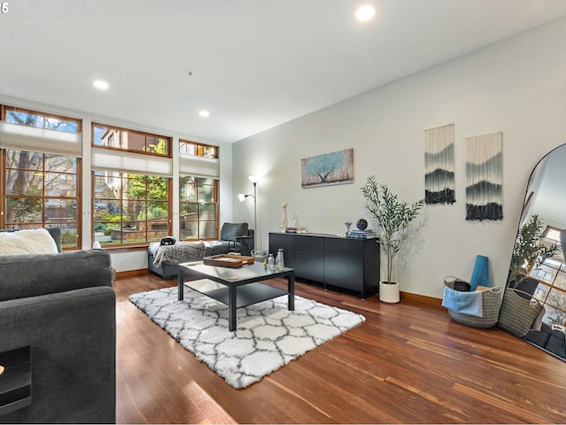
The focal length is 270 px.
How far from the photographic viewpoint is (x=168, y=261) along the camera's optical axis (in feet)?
14.2

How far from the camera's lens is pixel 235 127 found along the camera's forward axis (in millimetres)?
5377

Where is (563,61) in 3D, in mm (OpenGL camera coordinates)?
(2525, 1362, -2452)

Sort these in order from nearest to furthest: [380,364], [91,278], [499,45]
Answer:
[91,278] < [380,364] < [499,45]

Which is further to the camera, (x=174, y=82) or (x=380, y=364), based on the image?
(x=174, y=82)

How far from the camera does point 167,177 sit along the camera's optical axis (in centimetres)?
545

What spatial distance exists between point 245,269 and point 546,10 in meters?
3.67

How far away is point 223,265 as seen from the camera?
3.04 metres

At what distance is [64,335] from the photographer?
43.2 inches

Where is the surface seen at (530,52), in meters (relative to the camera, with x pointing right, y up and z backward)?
(2.37, 1.53, -2.61)

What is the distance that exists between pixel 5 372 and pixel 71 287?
0.36 metres

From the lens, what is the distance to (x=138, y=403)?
60.9 inches

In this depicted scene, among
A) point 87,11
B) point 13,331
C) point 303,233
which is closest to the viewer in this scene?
point 13,331

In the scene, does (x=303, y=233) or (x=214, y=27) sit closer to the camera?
(x=214, y=27)

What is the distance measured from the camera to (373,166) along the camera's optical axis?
12.4ft

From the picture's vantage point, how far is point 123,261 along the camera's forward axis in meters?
4.80

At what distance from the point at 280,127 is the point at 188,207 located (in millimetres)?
2569

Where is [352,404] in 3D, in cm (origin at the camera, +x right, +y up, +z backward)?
(39, -109, -153)

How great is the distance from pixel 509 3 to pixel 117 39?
353 centimetres

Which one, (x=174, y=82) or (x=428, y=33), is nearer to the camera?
(x=428, y=33)

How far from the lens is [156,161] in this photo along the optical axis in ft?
17.4

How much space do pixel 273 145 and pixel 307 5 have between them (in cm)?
319

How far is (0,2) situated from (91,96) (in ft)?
5.72
